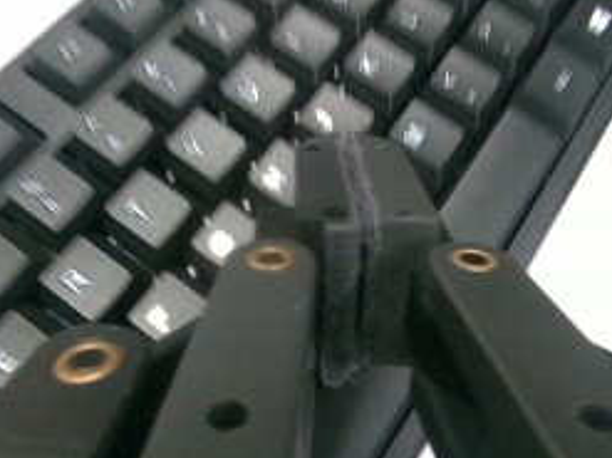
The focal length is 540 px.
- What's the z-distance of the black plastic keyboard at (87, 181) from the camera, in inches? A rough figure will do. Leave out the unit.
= 5
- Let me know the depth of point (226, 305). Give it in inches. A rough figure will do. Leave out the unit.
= 3
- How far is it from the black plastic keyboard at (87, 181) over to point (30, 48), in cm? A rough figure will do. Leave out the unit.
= 4
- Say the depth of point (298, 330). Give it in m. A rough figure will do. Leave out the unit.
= 0.06
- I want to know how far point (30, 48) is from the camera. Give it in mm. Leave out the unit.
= 127
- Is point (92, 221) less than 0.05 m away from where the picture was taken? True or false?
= false
